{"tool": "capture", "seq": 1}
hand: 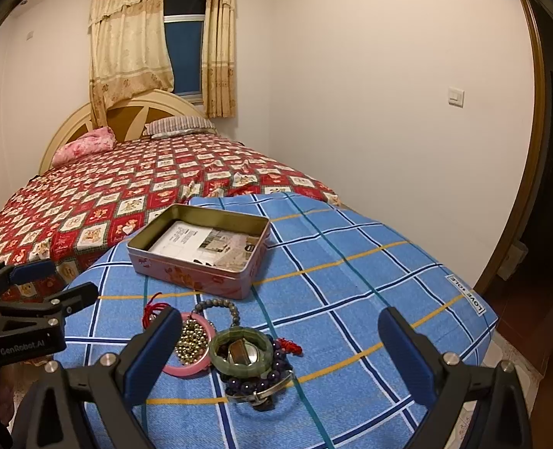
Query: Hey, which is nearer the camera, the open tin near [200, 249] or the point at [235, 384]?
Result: the point at [235, 384]
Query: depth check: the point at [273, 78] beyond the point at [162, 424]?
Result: yes
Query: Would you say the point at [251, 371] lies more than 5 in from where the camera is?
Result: yes
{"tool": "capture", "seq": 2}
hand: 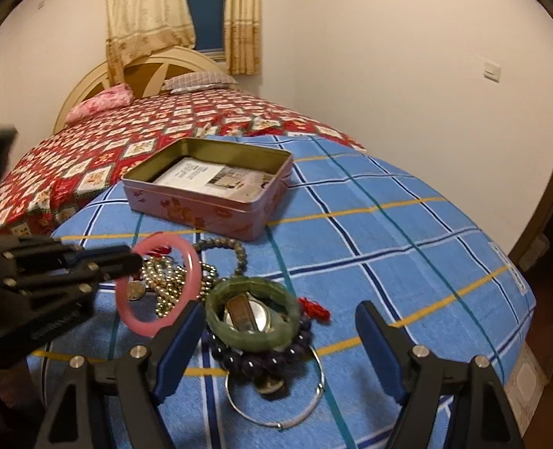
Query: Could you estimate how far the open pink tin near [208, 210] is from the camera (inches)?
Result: 9.2 in
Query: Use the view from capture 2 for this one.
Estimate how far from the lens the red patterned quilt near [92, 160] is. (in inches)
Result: 17.9 in
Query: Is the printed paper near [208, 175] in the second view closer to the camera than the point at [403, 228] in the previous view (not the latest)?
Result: yes
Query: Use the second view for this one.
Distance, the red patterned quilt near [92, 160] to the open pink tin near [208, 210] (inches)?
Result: 19.1 in
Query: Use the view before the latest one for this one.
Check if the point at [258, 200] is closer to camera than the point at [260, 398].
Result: no
